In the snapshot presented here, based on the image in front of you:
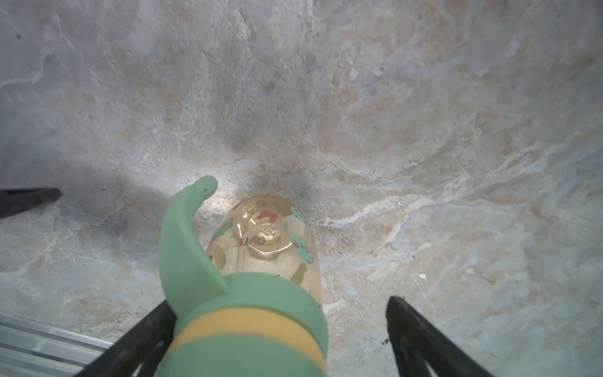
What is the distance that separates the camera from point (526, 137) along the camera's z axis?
6.29 inches

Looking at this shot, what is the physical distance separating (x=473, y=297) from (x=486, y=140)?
14.5 centimetres

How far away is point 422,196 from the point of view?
0.171 metres

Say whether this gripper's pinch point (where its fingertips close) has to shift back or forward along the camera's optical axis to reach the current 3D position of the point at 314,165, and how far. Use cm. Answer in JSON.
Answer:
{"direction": "forward", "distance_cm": 6.5}

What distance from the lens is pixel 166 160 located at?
0.509ft

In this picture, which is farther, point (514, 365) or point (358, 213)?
point (514, 365)

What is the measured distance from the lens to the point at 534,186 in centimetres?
17.3

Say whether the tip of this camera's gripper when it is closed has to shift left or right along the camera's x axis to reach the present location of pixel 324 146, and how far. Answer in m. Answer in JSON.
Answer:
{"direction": "right", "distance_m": 0.026}

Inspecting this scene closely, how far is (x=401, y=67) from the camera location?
14.2 cm

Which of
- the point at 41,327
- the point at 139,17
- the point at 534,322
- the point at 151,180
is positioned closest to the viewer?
the point at 139,17

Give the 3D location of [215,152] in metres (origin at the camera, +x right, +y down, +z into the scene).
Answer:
(-0.053, -0.025, 0.155)

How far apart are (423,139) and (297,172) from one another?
9.6 cm

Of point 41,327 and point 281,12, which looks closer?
point 281,12

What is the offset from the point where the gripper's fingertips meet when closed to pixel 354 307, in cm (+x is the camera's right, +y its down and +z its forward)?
(6.4, 5.7, 11.0)

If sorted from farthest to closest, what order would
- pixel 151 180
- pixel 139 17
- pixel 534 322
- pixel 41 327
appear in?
pixel 534 322, pixel 41 327, pixel 151 180, pixel 139 17

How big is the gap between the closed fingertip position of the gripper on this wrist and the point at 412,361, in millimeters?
50

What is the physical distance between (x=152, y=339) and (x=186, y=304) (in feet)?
0.066

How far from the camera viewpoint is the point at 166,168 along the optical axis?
6.18 inches

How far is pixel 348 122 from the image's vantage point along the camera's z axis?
0.498 ft

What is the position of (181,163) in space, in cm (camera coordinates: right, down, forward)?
(-7.9, -1.7, 15.6)

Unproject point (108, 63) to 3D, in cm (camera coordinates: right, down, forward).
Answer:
(-11.5, -7.5, 13.5)

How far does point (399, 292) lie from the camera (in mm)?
201

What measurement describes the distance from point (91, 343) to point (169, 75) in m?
0.251

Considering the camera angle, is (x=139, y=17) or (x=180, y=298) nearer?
(x=180, y=298)

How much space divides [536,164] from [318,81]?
0.184 m

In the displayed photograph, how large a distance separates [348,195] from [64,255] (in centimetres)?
24.0

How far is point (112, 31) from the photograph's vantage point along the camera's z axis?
0.130 m
